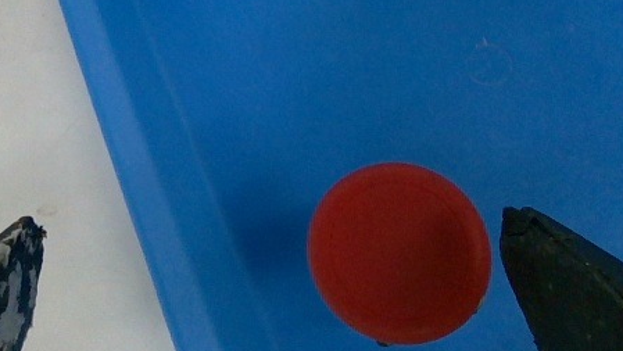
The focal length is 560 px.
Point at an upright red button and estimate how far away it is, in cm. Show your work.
Position in the image: (400, 253)
Opposite edges: (400, 163), (400, 344)
Apparent size = 344 - 163 = 181 px
Actual size: about 3.7 cm
Distance = focal length * actual size / apparent size = 560 * 3.7 / 181 = 11.4 cm
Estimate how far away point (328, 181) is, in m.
0.197
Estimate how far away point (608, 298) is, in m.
0.077
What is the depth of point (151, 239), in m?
0.173
